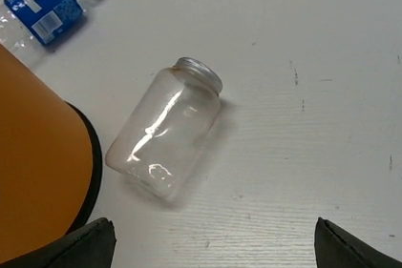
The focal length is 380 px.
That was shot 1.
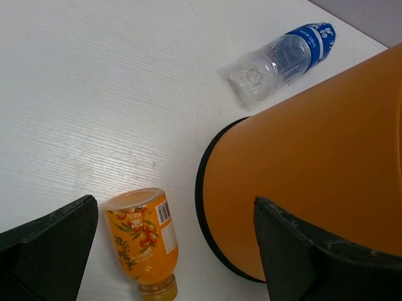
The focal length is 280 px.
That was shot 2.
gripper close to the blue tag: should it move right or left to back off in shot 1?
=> Right
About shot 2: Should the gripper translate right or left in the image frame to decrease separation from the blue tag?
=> Right
